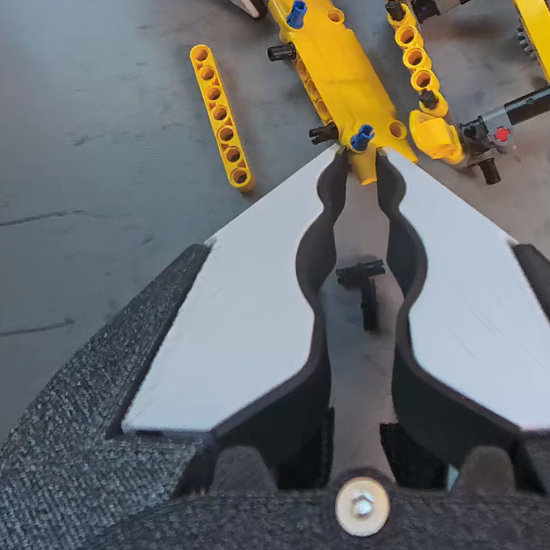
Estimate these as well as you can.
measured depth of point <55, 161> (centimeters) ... 18.4
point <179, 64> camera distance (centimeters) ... 17.7
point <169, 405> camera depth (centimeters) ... 7.4
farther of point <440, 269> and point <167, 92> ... point <167, 92>
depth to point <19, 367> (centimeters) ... 18.1
